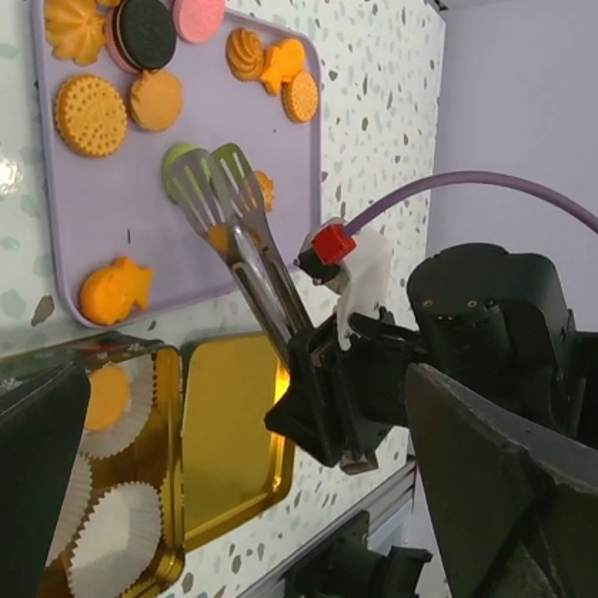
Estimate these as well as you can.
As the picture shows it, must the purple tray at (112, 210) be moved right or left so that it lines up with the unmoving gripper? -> right
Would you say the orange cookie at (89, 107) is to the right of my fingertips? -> no
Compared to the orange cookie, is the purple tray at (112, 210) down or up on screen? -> down
